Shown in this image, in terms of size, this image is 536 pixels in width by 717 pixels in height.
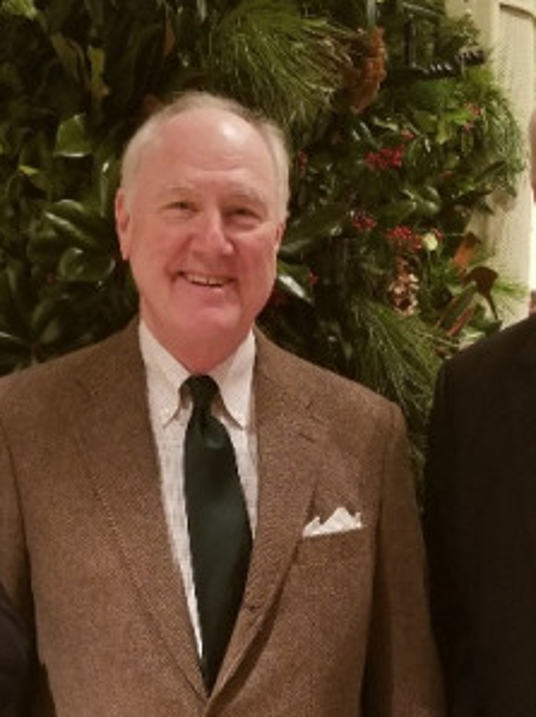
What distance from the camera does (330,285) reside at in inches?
89.1

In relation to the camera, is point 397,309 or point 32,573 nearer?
point 32,573

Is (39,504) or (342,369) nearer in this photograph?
(39,504)

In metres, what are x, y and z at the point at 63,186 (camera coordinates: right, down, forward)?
(-0.29, -0.24, 2.09)

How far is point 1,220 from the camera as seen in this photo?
2.09 m

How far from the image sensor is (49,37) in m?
2.10

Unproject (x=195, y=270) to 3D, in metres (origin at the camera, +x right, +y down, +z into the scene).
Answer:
(-0.08, -0.10, 1.63)

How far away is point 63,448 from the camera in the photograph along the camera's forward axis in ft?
5.52

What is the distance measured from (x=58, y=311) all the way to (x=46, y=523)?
51cm

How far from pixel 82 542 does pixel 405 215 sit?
97 cm

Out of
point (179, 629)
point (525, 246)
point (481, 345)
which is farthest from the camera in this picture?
point (525, 246)

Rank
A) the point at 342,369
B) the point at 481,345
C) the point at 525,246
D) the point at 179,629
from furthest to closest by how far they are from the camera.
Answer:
the point at 525,246 > the point at 342,369 > the point at 481,345 > the point at 179,629

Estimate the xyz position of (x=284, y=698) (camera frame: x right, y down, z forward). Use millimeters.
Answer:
(20, 380, 1585)

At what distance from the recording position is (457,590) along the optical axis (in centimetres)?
179

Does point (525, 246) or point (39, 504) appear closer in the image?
point (39, 504)

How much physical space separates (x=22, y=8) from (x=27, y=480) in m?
0.71

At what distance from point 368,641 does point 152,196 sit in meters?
0.58

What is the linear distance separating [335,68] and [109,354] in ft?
2.26

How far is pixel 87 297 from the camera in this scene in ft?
6.83

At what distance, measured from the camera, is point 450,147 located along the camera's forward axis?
266 centimetres

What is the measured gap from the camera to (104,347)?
175 centimetres

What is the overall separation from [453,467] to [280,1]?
737 mm

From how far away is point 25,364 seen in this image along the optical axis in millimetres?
2105
